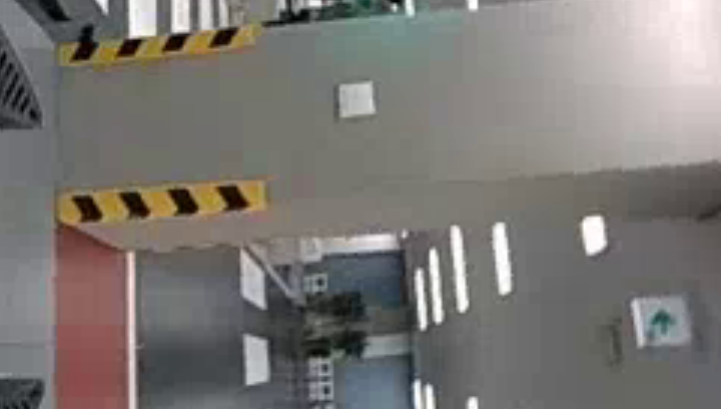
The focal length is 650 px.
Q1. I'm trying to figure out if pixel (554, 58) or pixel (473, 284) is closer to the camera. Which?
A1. pixel (554, 58)

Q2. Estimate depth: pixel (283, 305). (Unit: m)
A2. 10.41

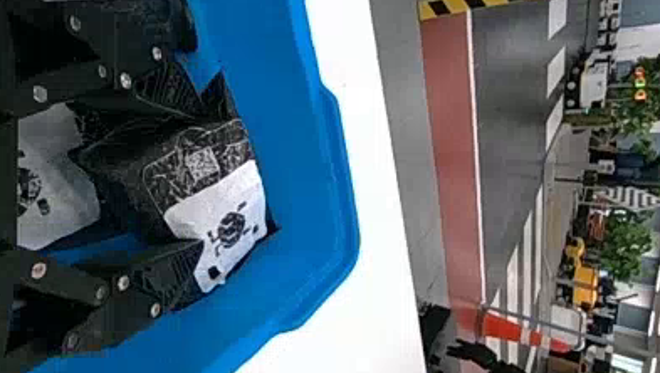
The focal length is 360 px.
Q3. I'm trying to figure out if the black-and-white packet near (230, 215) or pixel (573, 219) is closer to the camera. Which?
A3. black-and-white packet near (230, 215)

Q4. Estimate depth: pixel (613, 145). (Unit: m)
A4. 9.41

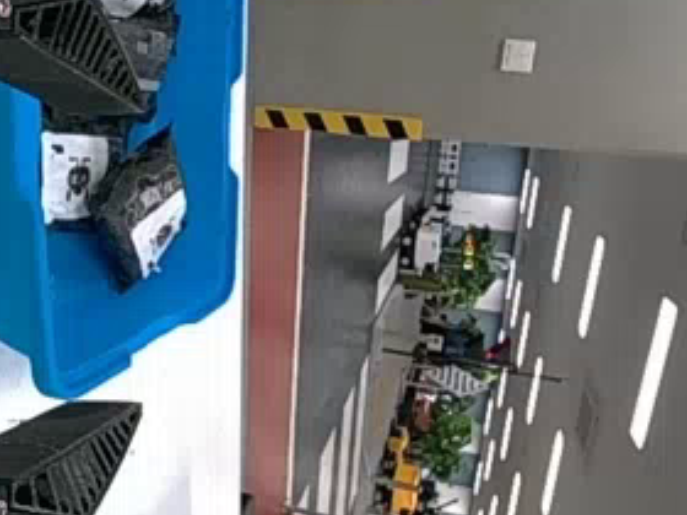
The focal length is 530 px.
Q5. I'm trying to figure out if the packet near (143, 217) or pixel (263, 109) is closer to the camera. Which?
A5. packet near (143, 217)

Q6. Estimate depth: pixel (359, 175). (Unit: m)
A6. 5.20

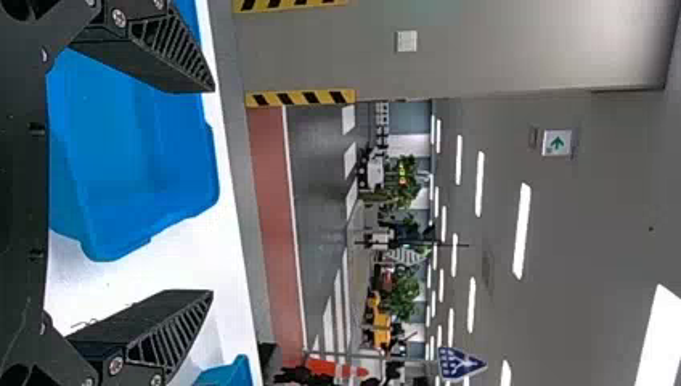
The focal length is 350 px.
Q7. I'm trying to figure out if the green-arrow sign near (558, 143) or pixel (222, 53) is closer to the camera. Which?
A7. pixel (222, 53)

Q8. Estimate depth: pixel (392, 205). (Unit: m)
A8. 9.65

